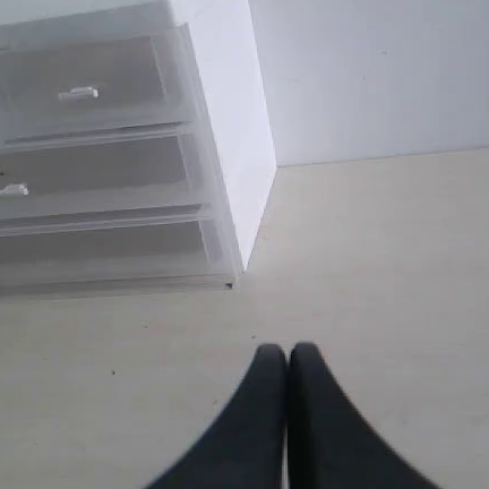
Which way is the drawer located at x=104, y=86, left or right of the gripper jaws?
Left
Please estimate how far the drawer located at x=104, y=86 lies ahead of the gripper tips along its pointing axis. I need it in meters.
Approx. 0.333 m
